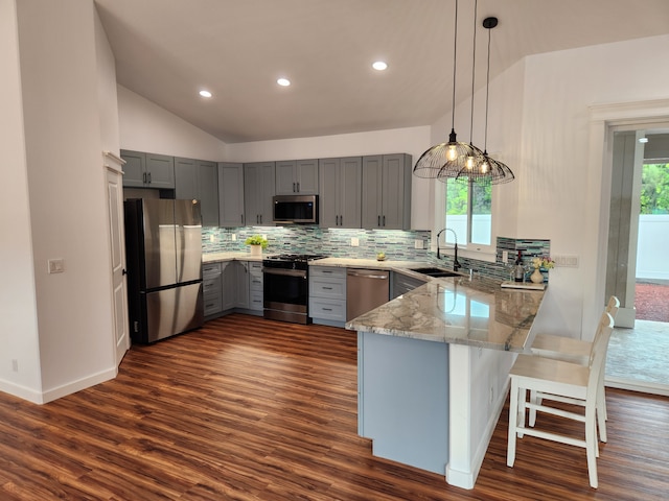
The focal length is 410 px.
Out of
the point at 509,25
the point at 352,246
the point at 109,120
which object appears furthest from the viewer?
the point at 352,246

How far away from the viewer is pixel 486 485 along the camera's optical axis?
7.54 feet

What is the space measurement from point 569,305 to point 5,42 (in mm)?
5059

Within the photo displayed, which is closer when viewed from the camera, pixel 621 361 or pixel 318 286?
pixel 621 361

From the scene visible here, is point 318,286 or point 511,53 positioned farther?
point 318,286

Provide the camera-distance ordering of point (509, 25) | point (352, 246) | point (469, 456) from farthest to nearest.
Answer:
point (352, 246) > point (509, 25) > point (469, 456)

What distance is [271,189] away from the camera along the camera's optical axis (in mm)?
6316

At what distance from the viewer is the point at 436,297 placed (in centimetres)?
318

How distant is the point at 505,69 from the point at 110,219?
3.98 m

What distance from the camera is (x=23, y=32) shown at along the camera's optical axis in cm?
308

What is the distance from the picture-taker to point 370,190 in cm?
564

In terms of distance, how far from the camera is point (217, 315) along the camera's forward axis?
20.1 ft

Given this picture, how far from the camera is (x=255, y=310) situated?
20.4 feet

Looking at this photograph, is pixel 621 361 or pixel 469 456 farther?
pixel 621 361

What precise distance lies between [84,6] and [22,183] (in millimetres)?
1582

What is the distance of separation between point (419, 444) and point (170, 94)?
4.91 metres

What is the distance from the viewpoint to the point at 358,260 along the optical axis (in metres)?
5.90

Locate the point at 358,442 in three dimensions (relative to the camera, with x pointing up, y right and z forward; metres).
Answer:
(-1.28, 0.16, 2.76)

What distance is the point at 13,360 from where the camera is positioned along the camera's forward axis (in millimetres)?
3465

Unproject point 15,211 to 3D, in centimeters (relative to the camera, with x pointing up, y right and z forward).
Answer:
(31, -251, 325)

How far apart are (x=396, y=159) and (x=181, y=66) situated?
2.79 metres

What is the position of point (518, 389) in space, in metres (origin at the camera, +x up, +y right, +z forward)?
(-0.85, 1.12, 2.50)

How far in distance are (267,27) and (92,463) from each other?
357 centimetres
